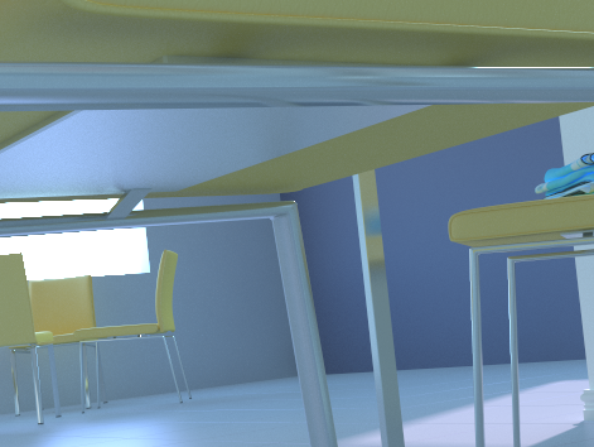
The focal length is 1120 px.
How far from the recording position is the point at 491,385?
3.87m

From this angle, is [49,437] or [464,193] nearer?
[49,437]

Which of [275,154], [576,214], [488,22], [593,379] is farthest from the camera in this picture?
[593,379]

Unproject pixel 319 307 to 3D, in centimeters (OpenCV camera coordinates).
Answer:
(14, 51, 682)

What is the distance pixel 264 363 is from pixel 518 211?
545 cm

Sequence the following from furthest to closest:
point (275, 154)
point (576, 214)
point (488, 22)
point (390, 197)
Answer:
point (390, 197) > point (576, 214) > point (275, 154) > point (488, 22)

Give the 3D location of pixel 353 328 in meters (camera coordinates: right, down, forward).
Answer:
(0.33, 0.62, 6.54)

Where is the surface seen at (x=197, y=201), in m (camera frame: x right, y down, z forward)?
(-0.60, -0.13, 6.78)

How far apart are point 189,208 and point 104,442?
2.45 metres

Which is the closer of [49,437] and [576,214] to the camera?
[576,214]

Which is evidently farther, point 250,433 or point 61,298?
point 61,298

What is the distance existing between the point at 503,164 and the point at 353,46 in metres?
5.23

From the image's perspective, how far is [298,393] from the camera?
4.78 metres

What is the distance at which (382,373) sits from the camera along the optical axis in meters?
1.63

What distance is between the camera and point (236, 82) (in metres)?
0.36

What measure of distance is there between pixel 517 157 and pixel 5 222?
196 inches

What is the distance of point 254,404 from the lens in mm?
4238

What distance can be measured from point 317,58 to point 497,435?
1.88 metres

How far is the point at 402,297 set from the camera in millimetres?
6178

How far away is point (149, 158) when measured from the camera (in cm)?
58

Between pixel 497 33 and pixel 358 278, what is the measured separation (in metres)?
6.09

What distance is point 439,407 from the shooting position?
122 inches

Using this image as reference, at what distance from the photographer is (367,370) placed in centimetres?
645
